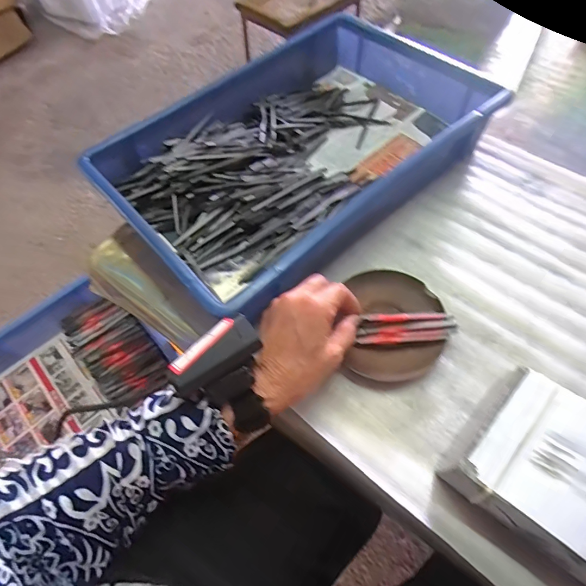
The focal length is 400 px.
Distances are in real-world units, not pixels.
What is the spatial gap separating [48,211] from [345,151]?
1.138m

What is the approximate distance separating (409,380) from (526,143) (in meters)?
0.373

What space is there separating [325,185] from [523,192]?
235 millimetres

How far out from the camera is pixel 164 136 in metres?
0.489

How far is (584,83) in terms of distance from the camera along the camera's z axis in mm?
573

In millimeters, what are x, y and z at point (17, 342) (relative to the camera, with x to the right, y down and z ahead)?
(-486, 88, 700)

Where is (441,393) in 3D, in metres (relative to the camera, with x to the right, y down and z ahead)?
(0.135, 0.092, 0.364)

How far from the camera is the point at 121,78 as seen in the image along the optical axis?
5.694 ft

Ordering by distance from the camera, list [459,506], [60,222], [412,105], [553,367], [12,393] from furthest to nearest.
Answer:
[60,222], [12,393], [412,105], [553,367], [459,506]

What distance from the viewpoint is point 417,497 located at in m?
0.319

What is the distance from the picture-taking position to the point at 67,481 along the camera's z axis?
10.35 inches

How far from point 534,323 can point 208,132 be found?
422 millimetres

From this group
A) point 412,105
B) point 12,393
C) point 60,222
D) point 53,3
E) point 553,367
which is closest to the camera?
point 553,367

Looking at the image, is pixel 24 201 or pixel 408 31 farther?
pixel 24 201

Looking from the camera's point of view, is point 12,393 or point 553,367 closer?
point 553,367

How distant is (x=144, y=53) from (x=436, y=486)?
6.498 feet

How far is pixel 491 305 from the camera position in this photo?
40.3 cm

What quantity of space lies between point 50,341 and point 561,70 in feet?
3.106

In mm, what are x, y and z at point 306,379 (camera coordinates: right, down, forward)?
(11, 67, 310)

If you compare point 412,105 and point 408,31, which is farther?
point 408,31

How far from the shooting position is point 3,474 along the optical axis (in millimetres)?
264

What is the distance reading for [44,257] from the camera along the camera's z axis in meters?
1.270

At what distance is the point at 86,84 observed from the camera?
170.0 centimetres
